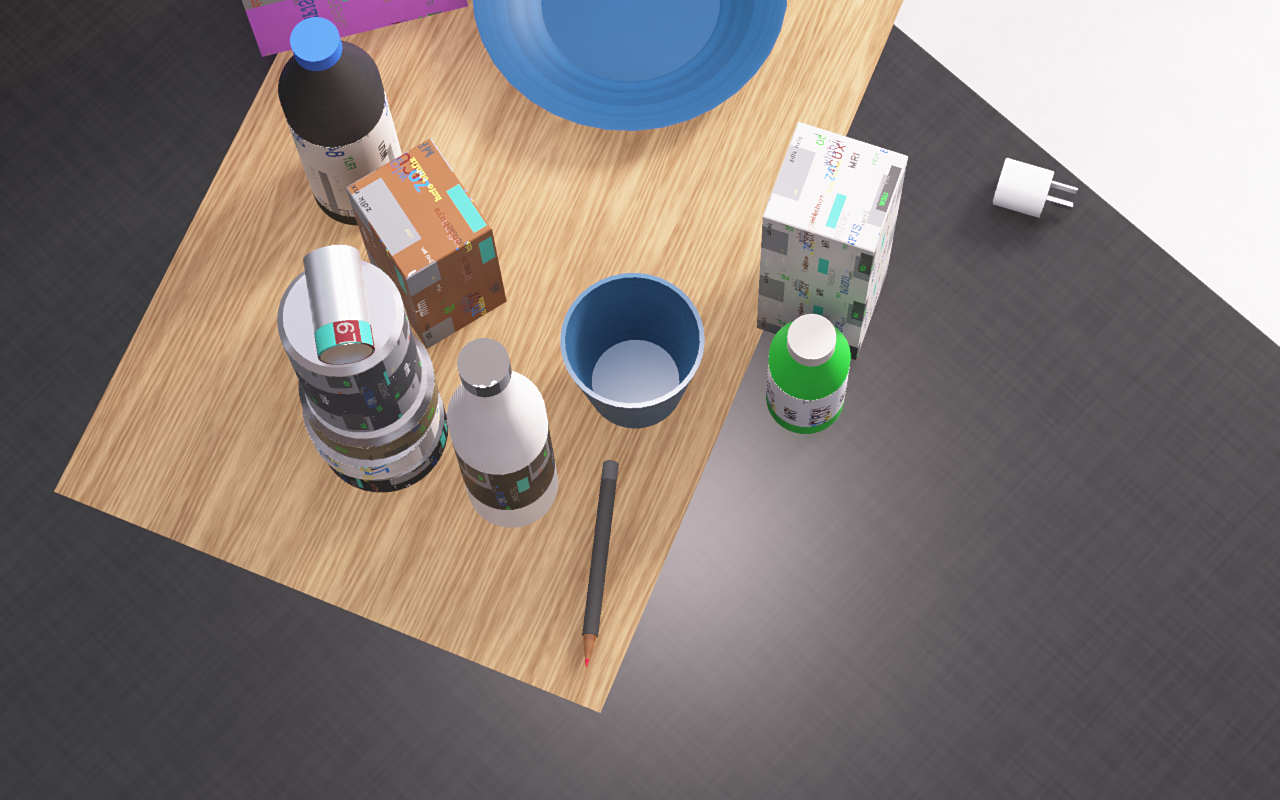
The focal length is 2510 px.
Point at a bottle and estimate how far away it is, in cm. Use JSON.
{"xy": [807, 374], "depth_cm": 156.8}
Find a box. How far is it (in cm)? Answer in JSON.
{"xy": [828, 232], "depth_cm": 149.7}
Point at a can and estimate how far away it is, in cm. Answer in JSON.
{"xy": [362, 382], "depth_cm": 146.5}
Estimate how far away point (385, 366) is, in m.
1.46
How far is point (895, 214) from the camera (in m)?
1.58
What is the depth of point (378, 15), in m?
1.74
